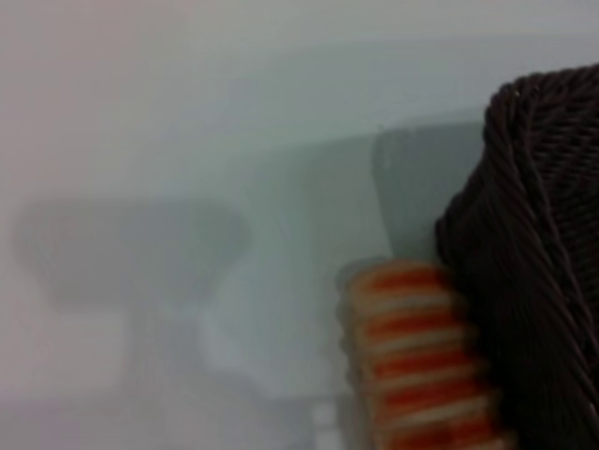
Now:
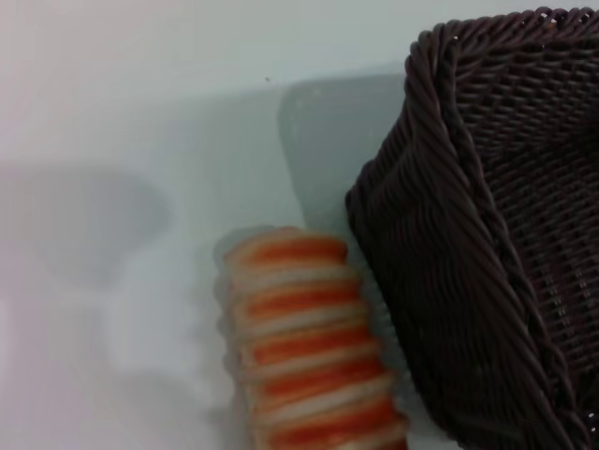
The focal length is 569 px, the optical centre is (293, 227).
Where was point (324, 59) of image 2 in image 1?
[412, 101]
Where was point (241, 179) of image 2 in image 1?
[340, 212]
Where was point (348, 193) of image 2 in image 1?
[437, 221]
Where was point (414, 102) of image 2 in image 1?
[490, 147]
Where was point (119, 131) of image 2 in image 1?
[239, 176]
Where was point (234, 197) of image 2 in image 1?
[334, 228]
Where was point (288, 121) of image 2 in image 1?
[380, 159]
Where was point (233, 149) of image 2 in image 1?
[332, 186]
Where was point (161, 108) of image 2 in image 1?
[272, 154]
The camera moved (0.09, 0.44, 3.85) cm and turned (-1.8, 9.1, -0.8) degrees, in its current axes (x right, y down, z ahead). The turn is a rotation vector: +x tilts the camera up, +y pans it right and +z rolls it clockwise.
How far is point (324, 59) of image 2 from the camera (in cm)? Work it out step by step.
In image 1: (412, 101)
Lens distortion: small
Without the rotation = (412, 101) rotated by (1.8, -9.1, 0.8) degrees = (322, 86)
Shift in y = 86 - 59 = 27 px
Pixels from centre = 86 - 227 = -141 px
Depth = (focal length × move down - pixels from centre × move ahead) / shift = (569 × 0.44 - (-141) × 3.85) / 27 = (250.36 - (-542.85)) / 27 = 793.21 / 27 = 29.4 cm
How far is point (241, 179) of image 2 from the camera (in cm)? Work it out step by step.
In image 1: (340, 212)
Lens distortion: small
Without the rotation = (340, 212) rotated by (1.8, -9.1, 0.8) degrees = (250, 194)
Shift in y = 194 - 179 = 15 px
Pixels from centre = 194 - 227 = -33 px
Depth = (focal length × move down - pixels from centre × move ahead) / shift = (569 × 0.44 - (-33) × 3.85) / 15 = (250.36 - (-127.05)) / 15 = 377.41 / 15 = 25.2 cm
